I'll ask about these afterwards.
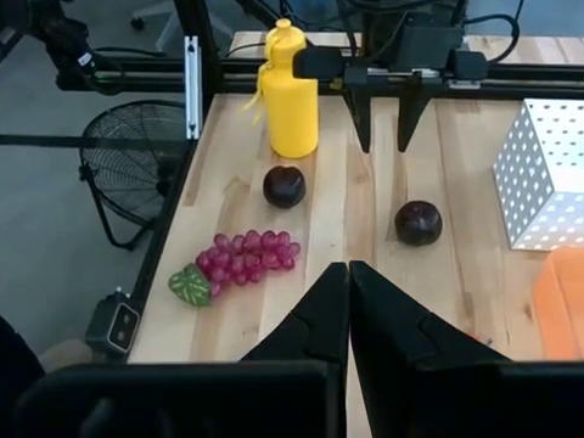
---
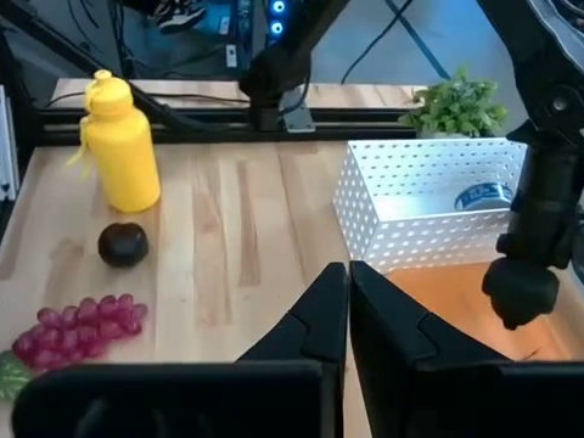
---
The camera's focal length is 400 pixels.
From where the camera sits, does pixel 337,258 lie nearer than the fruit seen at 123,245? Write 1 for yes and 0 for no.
0
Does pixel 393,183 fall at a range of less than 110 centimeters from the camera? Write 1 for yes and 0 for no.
1
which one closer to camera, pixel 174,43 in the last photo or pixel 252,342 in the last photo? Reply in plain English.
I'd say pixel 252,342 in the last photo.
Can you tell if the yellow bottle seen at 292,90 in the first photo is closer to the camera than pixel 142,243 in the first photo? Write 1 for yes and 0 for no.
1
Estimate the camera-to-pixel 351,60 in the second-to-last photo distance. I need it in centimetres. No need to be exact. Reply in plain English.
Depth: 36 centimeters.
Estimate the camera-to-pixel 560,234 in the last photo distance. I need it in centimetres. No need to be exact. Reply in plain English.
Roughly 36 centimeters from the viewpoint.
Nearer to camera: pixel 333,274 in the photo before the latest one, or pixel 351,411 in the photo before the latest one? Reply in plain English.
The nearer one is pixel 333,274 in the photo before the latest one.
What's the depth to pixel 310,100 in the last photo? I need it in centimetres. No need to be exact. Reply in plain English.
About 79 centimeters from the camera.
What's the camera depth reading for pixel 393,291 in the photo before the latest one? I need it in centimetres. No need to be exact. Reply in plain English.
I'd estimate 8 centimeters.
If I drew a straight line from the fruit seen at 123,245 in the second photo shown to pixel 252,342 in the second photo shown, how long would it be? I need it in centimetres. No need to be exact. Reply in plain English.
Around 19 centimeters.
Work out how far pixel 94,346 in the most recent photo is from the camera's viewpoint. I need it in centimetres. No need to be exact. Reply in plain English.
I'd estimate 42 centimeters.
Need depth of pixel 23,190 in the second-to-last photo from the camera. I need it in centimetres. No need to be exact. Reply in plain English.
Somewhere near 175 centimeters.
